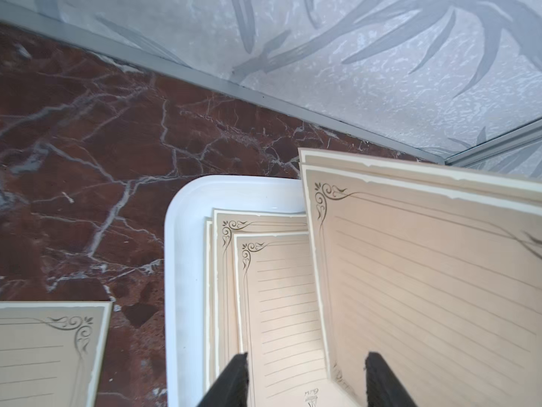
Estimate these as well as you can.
- Moving forward 0.055 meters along where it's aimed, does the hand stay short of the tan stationery paper at column 25, row 350?
- yes
- How far must the arm move sideways so the gripper is aligned with the tan stationery paper at column 25, row 350 in m?
- left 0.240 meters
